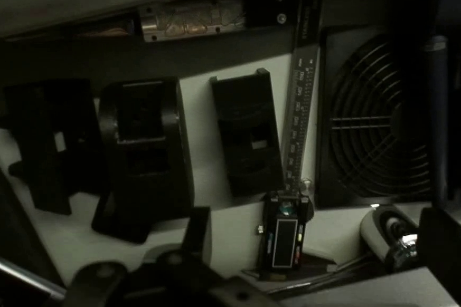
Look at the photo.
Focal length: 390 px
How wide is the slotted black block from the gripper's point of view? 1.4 in.
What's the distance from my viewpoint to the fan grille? 10.5 in.
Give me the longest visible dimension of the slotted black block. 2.9 in.
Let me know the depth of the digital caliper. 11.3 in.
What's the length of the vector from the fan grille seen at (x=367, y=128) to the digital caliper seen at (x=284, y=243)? 4.0 in.
